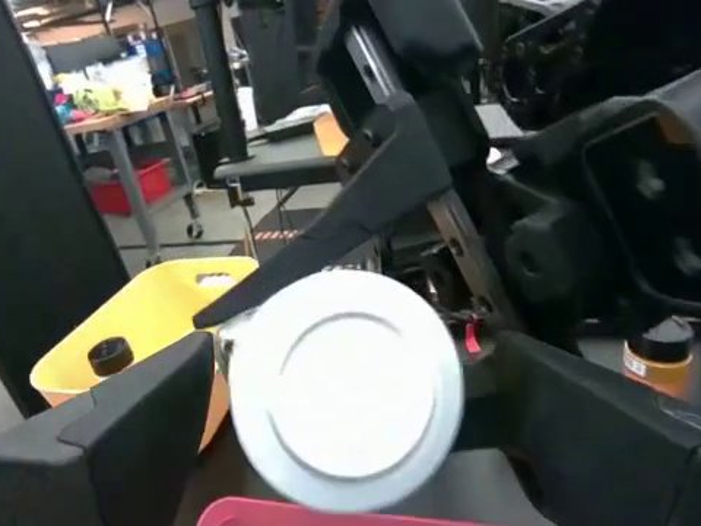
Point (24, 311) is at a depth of 150.6 cm.
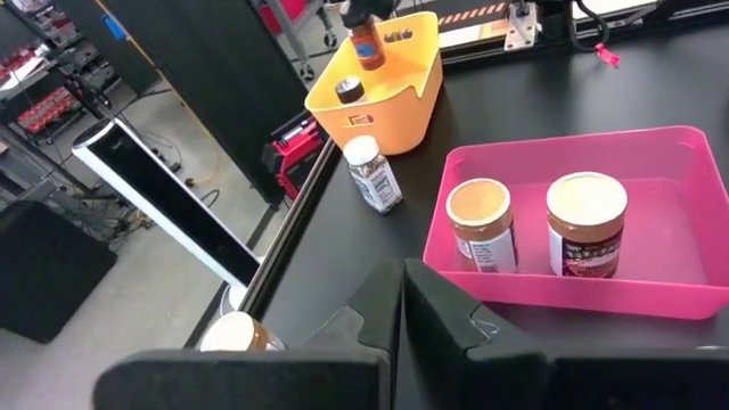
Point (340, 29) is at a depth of 346.9 cm.
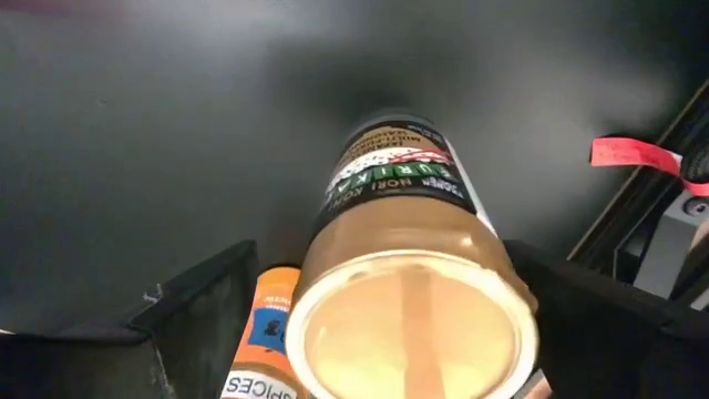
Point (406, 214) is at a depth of 8.4 cm.
